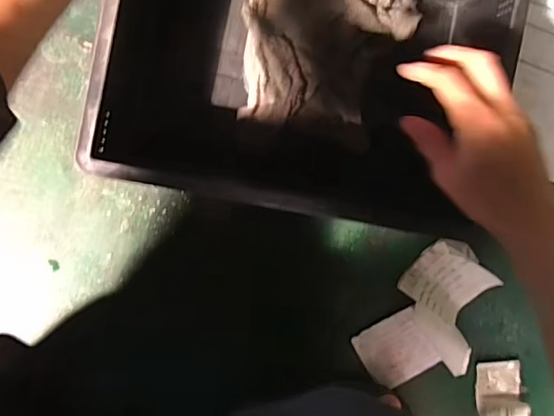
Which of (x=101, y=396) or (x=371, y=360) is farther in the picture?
(x=371, y=360)

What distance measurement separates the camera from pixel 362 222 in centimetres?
53.2

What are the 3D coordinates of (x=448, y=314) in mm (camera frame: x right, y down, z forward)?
(175, 108, 536)

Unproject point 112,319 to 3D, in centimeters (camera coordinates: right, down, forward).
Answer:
(-16.4, 10.9, 51.4)

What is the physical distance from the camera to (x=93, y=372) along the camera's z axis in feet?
1.614

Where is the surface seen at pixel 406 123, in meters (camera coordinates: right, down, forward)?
(0.094, -0.063, 0.366)

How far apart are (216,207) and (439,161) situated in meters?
0.256

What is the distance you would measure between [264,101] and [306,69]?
0.180 feet

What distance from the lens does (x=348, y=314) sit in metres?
0.542

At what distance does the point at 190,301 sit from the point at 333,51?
0.950ft

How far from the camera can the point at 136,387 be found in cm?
50.7

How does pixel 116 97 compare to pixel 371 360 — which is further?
pixel 371 360

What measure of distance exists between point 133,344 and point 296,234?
195 millimetres

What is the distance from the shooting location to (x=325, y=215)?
534 mm

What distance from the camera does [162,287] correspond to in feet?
1.717

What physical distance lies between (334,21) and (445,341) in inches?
13.36

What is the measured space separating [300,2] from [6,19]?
311 mm

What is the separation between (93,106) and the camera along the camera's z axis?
1.265 feet

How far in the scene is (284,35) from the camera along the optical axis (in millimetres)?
491

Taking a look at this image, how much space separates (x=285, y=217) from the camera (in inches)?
21.09
